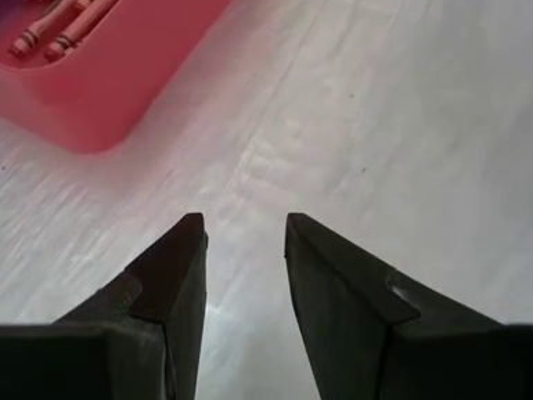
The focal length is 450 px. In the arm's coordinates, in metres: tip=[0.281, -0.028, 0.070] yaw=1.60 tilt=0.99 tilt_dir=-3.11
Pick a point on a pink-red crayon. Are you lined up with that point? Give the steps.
Pink-red crayon: pixel (86, 15)
Where the gripper would land if lowered vertically: (235, 320)
Offset right in the picture ~ -0.074 m
Offset up in the picture ~ 0.157 m
Picture right, in the arm's axes = (cos(yaw), sin(yaw)) = (cos(1.60), sin(1.60)) = (-0.029, 1.000)
Picture up, in the arm's axes = (-sin(yaw), cos(yaw)) = (-1.000, -0.029)
Move = offset right * picture right + offset up * picture up = -0.074 * (-0.029, 1.000) + 0.157 * (-1.000, -0.029) = (-0.155, -0.079) m
New position = tip + move = (0.281, -0.028) + (-0.155, -0.079) = (0.126, -0.107) m
Distance to move = sqrt((-0.155)**2 + (-0.079)**2) = 0.174 m
Lined up (within 0.02 m)? 0.174 >= 0.02, so no
